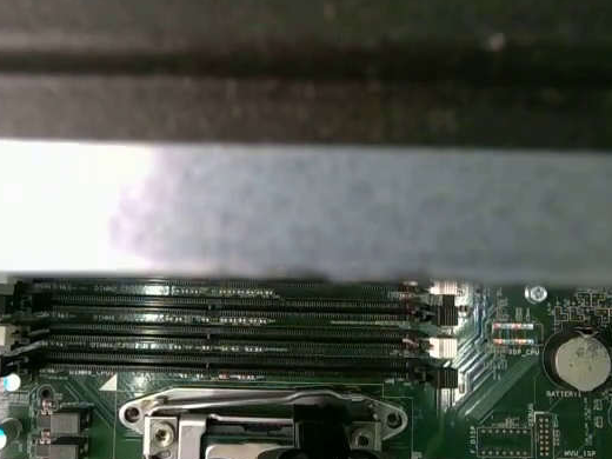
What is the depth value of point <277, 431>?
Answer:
6.5 in
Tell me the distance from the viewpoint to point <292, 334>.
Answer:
6.6 in
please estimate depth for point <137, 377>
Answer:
6.5 in
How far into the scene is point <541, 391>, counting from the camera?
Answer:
6.8 in
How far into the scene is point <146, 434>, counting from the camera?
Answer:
6.3 in
